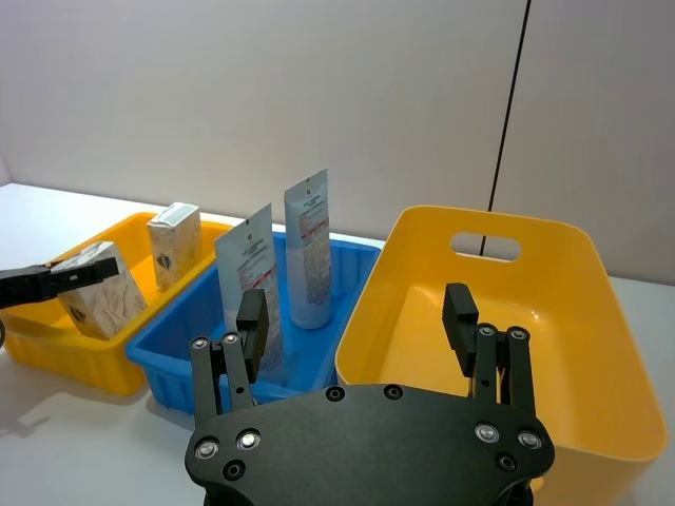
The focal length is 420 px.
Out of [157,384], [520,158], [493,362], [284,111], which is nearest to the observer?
[493,362]

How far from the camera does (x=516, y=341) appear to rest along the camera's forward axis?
0.15m

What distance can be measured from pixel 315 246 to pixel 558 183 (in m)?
0.32

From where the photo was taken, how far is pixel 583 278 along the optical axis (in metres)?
0.38

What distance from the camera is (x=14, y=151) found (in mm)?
814

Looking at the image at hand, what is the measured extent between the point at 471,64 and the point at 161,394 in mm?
475

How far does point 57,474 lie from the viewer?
320mm

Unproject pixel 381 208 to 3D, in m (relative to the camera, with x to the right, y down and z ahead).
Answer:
(0.062, -0.064, 0.616)

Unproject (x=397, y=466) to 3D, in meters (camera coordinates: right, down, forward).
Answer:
(0.014, 0.053, 0.102)

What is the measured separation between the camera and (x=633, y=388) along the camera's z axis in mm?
260

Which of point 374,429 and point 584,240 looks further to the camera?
point 584,240

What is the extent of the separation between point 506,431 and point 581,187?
48.8cm

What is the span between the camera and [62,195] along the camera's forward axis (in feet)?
2.56

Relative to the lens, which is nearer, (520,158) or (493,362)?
(493,362)

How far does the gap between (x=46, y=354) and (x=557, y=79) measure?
0.60 m

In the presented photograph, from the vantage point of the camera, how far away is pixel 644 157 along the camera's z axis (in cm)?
46.7

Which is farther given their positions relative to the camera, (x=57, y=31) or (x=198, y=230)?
(x=57, y=31)

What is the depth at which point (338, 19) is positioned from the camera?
1.640 ft

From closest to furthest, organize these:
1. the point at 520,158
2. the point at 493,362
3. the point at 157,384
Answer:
1. the point at 493,362
2. the point at 157,384
3. the point at 520,158

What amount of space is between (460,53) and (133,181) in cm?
59.7

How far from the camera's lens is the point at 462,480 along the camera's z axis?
98 millimetres

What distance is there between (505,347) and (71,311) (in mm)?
403

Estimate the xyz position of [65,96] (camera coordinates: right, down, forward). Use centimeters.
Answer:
(-47.0, -26.6, 70.5)
